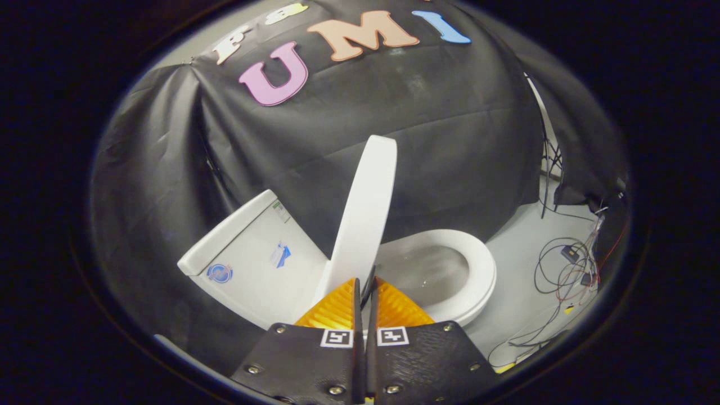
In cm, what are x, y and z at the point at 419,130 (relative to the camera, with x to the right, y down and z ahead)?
(19.8, -33.2, 59.4)

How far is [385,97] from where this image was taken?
21.46 inches

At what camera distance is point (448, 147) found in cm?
60.7

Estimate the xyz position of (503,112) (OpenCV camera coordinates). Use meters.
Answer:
(0.551, -0.444, 0.474)

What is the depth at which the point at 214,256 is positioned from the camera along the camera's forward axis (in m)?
0.237

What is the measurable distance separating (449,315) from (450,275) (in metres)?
0.153

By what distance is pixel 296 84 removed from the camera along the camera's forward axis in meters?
0.532

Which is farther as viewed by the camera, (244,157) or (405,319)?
(244,157)

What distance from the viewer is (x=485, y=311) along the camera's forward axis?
0.493 metres

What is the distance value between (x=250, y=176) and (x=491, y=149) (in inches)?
39.97

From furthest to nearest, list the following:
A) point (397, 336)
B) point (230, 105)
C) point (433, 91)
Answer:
point (230, 105) > point (433, 91) > point (397, 336)

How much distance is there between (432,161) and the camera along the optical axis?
2.116ft

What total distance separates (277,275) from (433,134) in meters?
0.707

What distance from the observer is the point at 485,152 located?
586 mm

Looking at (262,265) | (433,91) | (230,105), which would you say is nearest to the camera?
(262,265)

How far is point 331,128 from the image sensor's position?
0.632 m

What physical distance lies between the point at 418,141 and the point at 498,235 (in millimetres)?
722

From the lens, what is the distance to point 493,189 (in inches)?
25.96

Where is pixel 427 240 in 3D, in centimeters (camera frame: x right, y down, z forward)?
(16.3, 9.3, 46.2)

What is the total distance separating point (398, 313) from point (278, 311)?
1.216 feet

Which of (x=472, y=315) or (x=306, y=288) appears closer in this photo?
(x=472, y=315)

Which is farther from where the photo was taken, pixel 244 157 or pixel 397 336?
pixel 244 157

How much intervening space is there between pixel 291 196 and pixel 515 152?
1.040 metres
